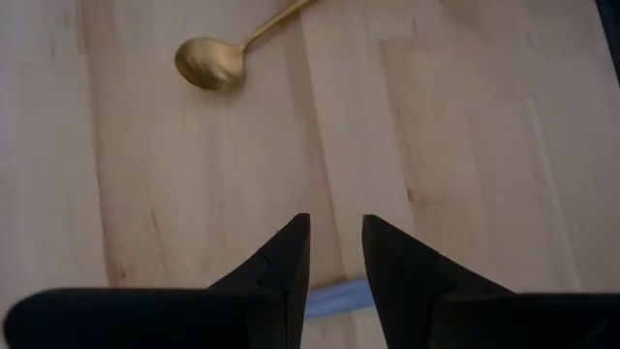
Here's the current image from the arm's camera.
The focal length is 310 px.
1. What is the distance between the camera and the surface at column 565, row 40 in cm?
Approximately 21 cm
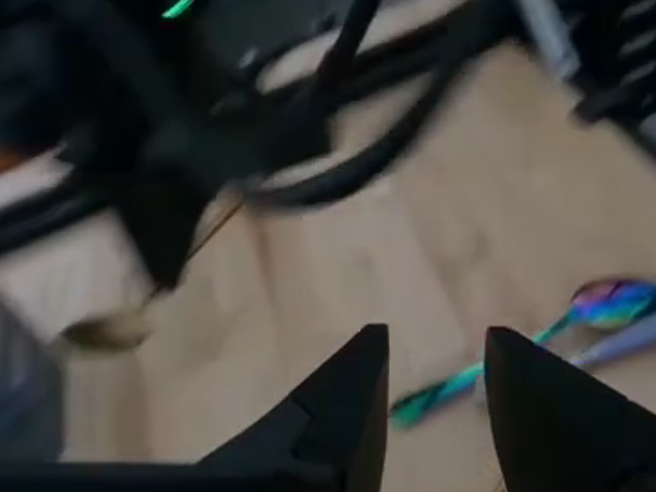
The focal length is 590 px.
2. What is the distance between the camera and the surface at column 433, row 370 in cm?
Approximately 40 cm
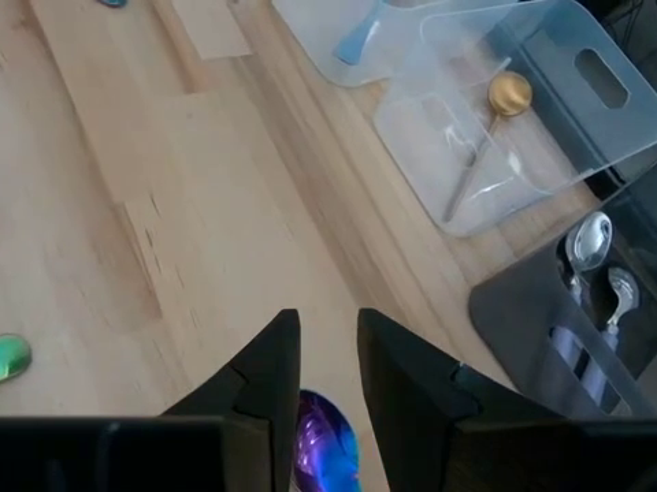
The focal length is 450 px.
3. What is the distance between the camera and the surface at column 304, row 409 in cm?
Approximately 21 cm
